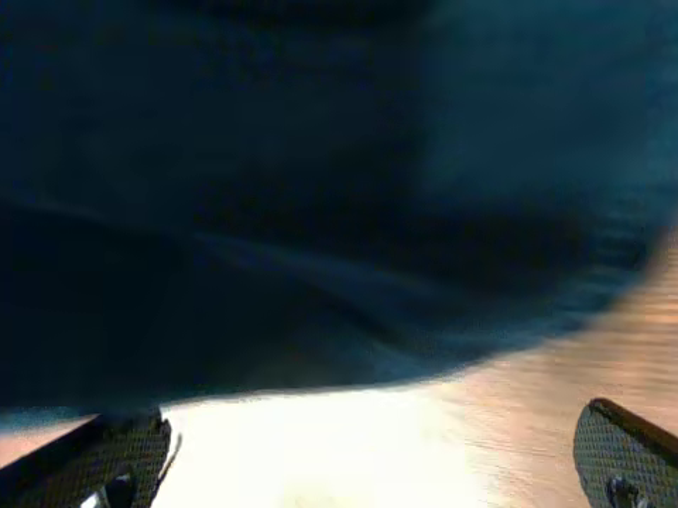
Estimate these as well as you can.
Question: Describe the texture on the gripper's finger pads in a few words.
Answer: a grid of small bumps

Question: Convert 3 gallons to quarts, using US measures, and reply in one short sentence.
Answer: 3 US gallons is 12 US quarts.

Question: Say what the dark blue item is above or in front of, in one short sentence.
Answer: The dark blue item is in front of a light brown surface.

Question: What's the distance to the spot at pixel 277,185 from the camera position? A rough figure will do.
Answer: About 5 inches

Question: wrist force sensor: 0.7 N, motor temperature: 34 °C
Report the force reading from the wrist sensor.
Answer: 0.7 N

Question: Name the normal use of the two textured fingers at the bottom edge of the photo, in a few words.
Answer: gripping and holding objects

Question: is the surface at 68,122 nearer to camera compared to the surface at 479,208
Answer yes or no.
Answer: No

